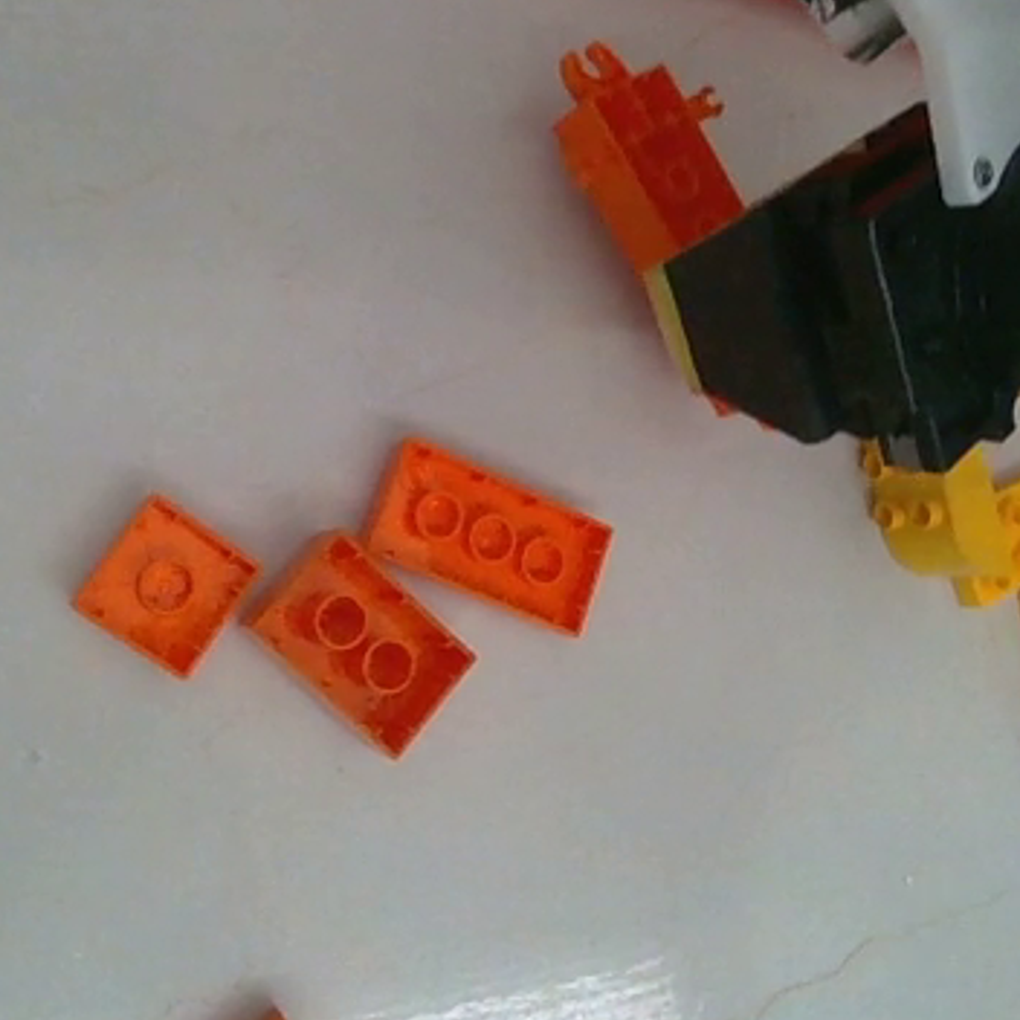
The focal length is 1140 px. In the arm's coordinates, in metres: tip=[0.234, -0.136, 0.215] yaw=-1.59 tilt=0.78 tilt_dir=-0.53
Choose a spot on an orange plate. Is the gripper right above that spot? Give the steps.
Orange plate: at (343, 627)
Where the gripper would land: (155, 681)
Gap right in the image ≈ 0.041 m
Gap up in the image ≈ 0.012 m
Image right, in the arm's axes = (cos(yaw), sin(yaw)) = (cos(-1.59), sin(-1.59)) = (-0.019, -1.000)
Image up, in the arm's axes = (-sin(yaw), cos(yaw)) = (1.000, -0.019)
Move = gap right × image right + gap up × image up = 0.041 × (-0.019, -1.000) + 0.012 × (1.000, -0.019) = (0.011, -0.041) m
Target = tip + move = (0.234, -0.136) + (0.011, -0.041) = (0.245, -0.177) m
Length of the move = √(0.011² + (-0.041)²) = 0.042 m
Lined up (within 0.02 m)? 0.042 ≥ 0.02, so no
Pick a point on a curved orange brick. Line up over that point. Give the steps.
Curved orange brick: at (163, 592)
Where the gripper would land: (155, 681)
Gap right in the image ≈ 0.000 m
Gap up in the image ≈ 0.020 m
Image right, in the arm's axes = (cos(yaw), sin(yaw)) = (cos(-1.59), sin(-1.59)) = (-0.019, -1.000)
Image up, in the arm's axes = (-sin(yaw), cos(yaw)) = (1.000, -0.019)
Move = gap right × image right + gap up × image up = 0.000 × (-0.019, -1.000) + 0.020 × (1.000, -0.019) = (0.020, 0.000) m
Target = tip + move = (0.234, -0.136) + (0.020, 0.000) = (0.254, -0.136) m
Length of the move = √(0.020² + 0.000²) = 0.02000 m
Lined up before moving (within 0.02 m)? 0.02000 ≥ 0.02, so no
